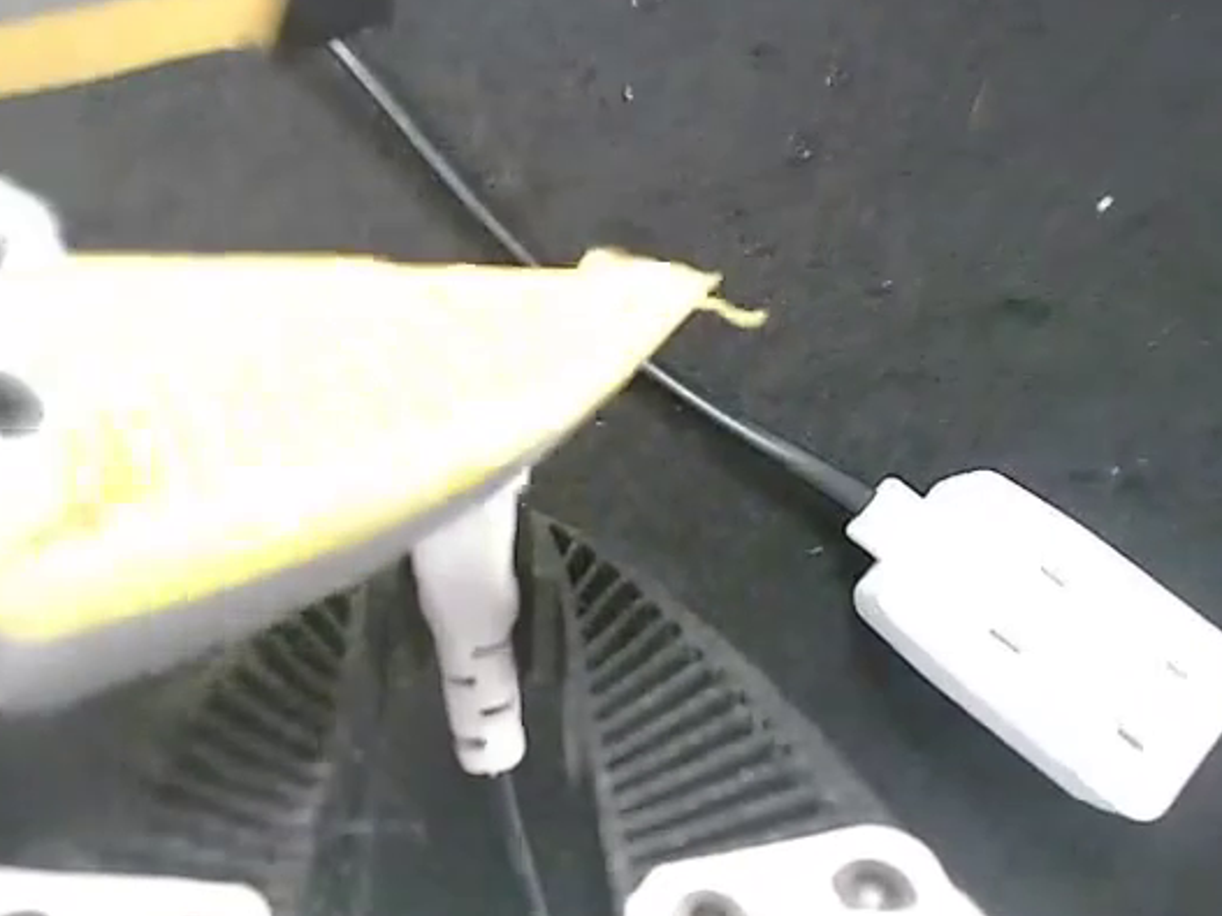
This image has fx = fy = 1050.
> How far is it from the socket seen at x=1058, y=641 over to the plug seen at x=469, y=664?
8.6 cm.
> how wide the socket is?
3.1 cm.
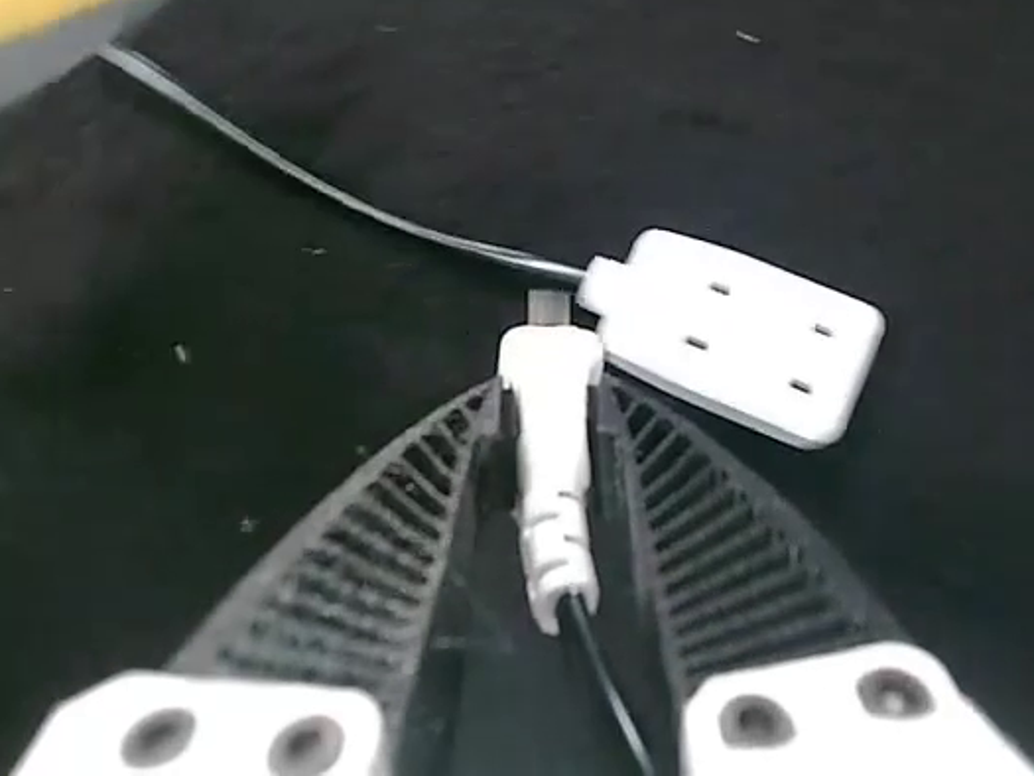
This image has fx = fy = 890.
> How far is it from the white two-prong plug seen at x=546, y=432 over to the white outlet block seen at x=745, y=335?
6.1 cm.
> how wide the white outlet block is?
3.1 cm.
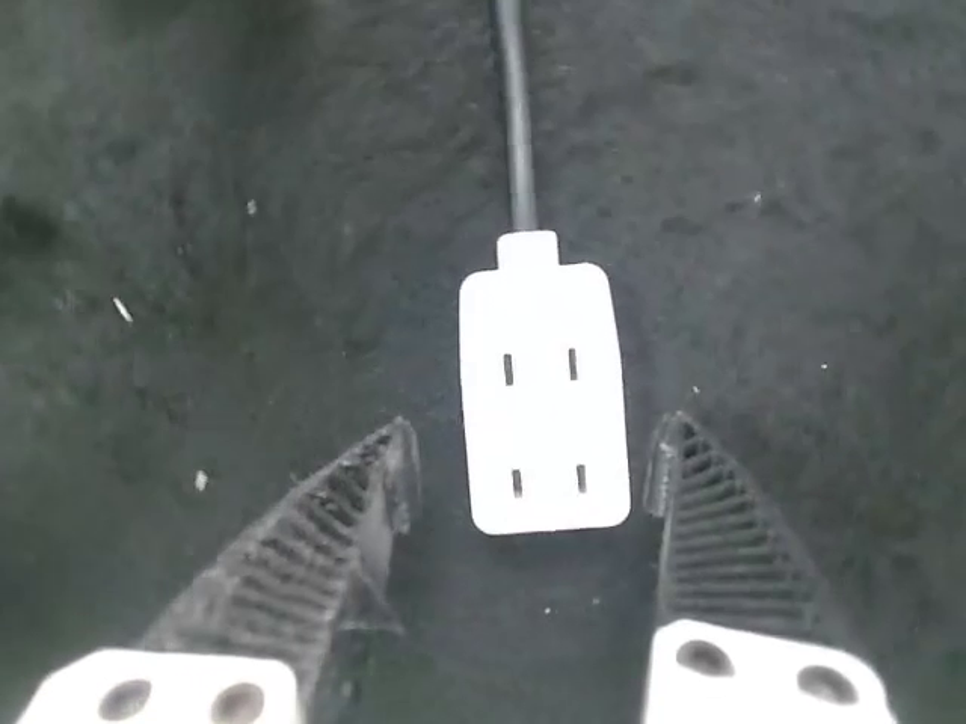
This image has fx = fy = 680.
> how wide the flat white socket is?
3.0 cm.
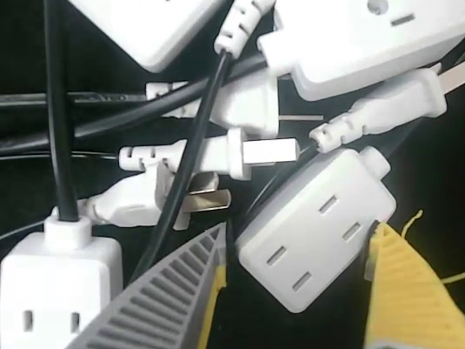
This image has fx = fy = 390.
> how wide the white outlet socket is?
3.1 cm.
